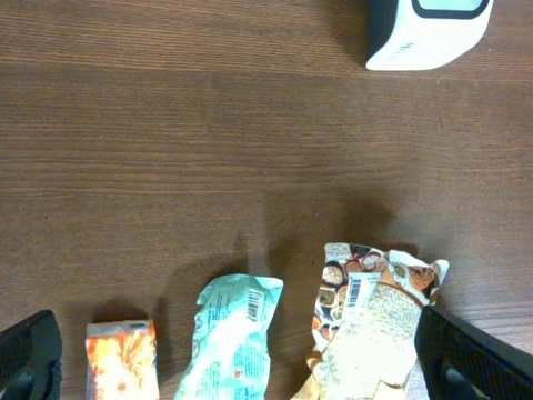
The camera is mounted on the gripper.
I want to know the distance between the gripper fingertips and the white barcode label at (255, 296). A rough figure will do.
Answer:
20 centimeters.
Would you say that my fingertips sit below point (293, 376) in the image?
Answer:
No.
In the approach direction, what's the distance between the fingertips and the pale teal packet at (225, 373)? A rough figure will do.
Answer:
13 centimeters.
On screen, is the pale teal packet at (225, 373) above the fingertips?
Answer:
No.
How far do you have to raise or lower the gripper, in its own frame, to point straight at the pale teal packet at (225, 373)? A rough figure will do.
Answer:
Down 18 centimeters.
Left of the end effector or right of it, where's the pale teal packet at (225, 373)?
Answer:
Left.
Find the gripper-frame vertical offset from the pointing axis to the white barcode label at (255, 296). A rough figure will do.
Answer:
Down 12 centimeters.
